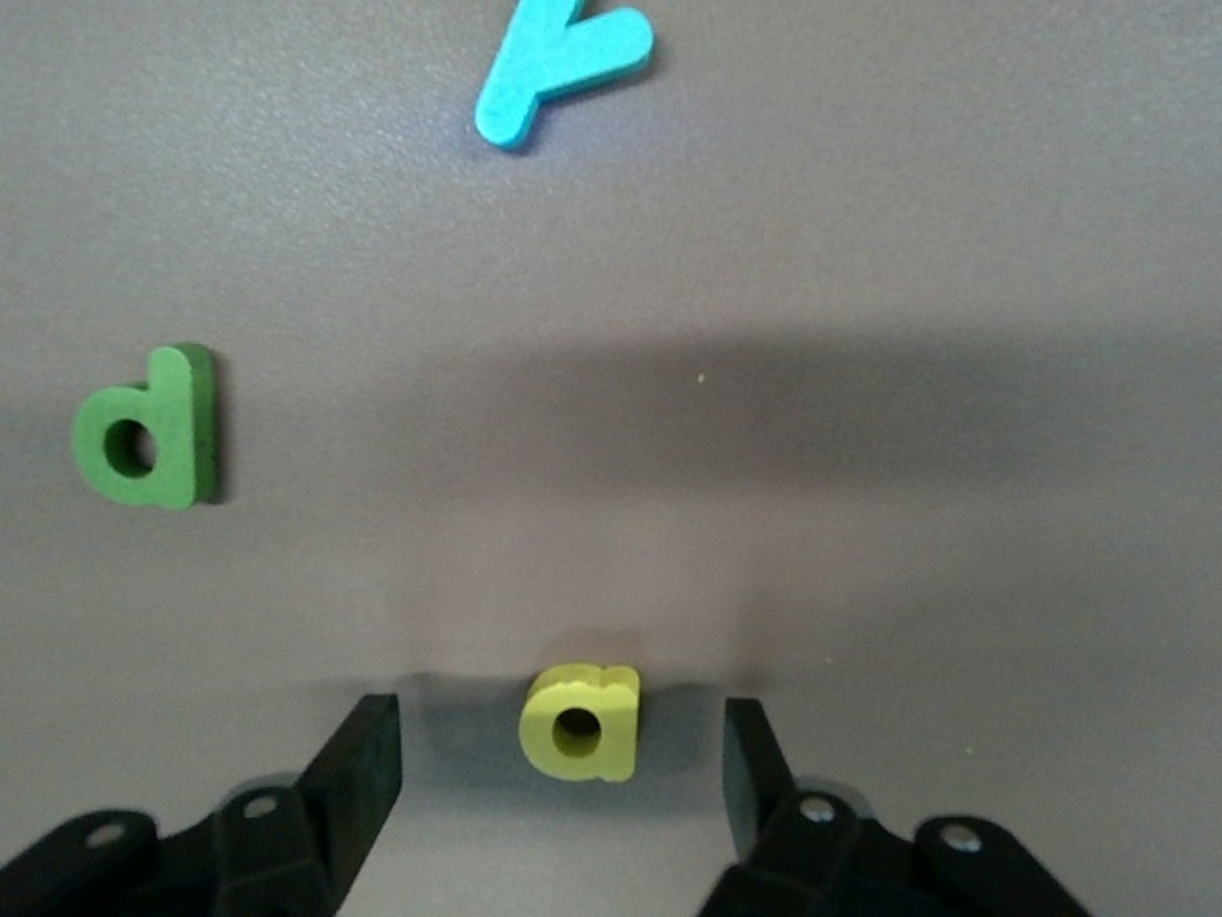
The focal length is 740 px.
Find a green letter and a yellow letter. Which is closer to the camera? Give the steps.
Green letter: pixel (146, 425), depth ≈ 14.1 cm
Yellow letter: pixel (581, 723), depth ≈ 16.2 cm
Compare the depths: 14.1 < 16.2
Closer to the camera: green letter
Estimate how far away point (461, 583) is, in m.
0.155
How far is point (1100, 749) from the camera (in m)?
0.159
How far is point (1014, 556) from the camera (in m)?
0.149
